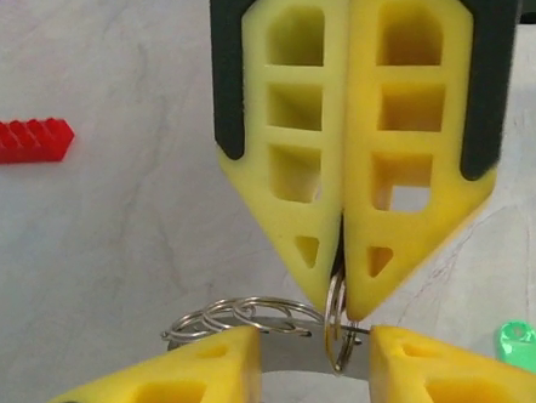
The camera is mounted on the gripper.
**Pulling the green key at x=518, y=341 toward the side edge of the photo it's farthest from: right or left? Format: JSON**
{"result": "left"}

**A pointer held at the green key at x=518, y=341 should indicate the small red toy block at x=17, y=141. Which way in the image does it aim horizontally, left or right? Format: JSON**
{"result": "left"}

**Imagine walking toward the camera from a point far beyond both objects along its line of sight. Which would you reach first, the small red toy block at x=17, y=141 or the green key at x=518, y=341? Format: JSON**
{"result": "the small red toy block"}

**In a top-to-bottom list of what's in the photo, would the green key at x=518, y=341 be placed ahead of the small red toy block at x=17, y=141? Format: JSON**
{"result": "no"}

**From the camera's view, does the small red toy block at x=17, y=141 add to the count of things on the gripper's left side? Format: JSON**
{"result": "yes"}

